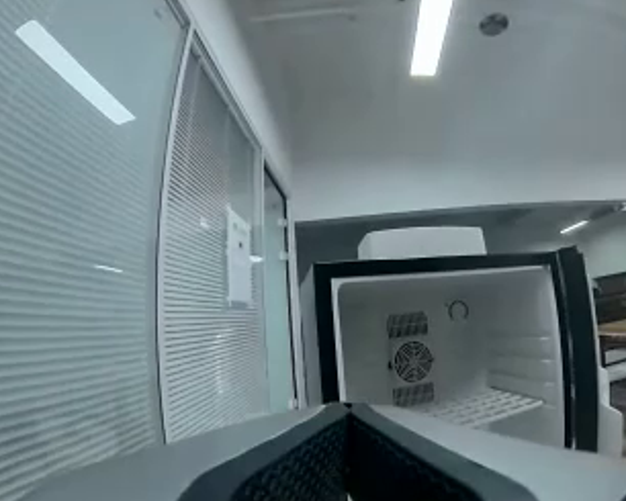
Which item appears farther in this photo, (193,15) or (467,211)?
(467,211)

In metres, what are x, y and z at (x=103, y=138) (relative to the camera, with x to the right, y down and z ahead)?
(-0.556, -0.294, 0.720)

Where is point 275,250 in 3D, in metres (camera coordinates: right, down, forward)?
(-0.324, 0.000, 2.643)

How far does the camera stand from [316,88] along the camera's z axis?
284.4cm

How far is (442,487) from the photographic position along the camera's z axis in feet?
0.197

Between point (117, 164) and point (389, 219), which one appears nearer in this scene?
point (117, 164)

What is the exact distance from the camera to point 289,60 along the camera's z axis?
253.1cm

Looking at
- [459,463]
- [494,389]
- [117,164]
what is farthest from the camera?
[117,164]

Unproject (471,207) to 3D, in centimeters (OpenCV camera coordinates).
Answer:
(153.1, -42.3, 275.3)

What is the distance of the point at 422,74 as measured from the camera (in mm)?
2069

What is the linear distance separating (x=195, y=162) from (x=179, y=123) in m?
0.175

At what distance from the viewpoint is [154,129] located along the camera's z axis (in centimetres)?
94.5

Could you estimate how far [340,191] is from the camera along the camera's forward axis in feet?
9.737

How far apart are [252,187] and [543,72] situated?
3.072 meters

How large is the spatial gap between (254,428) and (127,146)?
96.3 centimetres

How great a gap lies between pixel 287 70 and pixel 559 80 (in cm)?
281.8

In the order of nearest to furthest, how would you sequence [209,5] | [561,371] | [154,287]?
1. [561,371]
2. [154,287]
3. [209,5]

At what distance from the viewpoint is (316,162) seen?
3070 millimetres

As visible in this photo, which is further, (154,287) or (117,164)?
(154,287)

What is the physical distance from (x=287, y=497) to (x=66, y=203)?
2.556ft

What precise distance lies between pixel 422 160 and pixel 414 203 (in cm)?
49.0

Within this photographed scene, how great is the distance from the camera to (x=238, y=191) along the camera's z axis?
171.9 cm

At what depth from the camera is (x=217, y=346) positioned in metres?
1.258
